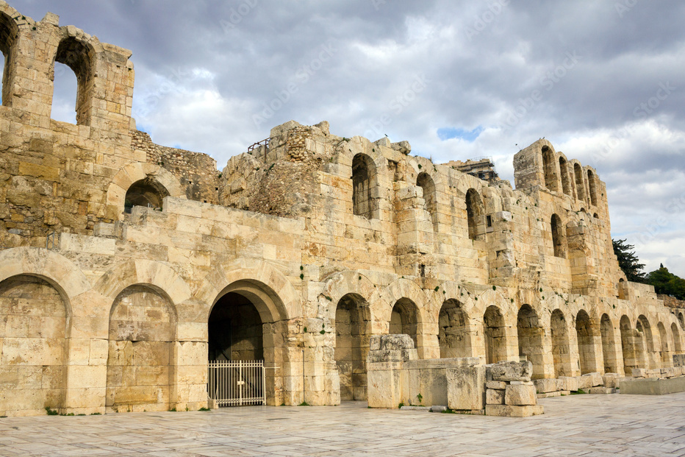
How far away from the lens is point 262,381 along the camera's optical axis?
15.2m

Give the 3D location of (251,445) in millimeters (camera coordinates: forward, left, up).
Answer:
(7355, 1168, -2790)

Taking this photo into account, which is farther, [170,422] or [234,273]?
[234,273]

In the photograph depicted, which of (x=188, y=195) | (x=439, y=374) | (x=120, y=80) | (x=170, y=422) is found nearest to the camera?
(x=170, y=422)

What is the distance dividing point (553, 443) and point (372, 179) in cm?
1302

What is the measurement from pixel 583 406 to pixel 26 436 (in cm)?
1122

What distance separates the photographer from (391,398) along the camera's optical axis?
12.9m

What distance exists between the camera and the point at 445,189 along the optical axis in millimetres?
21816

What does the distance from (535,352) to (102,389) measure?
54.4 feet

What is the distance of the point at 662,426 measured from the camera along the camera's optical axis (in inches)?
360

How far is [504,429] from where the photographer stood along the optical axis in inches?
354

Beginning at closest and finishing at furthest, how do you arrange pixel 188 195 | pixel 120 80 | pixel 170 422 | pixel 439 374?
1. pixel 170 422
2. pixel 439 374
3. pixel 120 80
4. pixel 188 195

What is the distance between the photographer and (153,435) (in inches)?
325

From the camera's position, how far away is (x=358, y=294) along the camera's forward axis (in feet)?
52.5

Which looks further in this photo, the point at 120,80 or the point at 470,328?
the point at 470,328

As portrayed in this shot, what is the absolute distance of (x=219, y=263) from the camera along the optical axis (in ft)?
45.6

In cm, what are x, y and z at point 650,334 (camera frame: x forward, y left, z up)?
(3137, -1678, -576)

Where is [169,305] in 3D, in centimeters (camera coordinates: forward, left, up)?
(1304, 394, -174)

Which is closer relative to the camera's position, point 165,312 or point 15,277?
point 15,277

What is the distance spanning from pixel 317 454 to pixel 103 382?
6.63 meters

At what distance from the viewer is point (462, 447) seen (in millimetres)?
7228

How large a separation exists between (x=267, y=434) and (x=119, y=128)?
10.0 metres

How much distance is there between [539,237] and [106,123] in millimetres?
18883
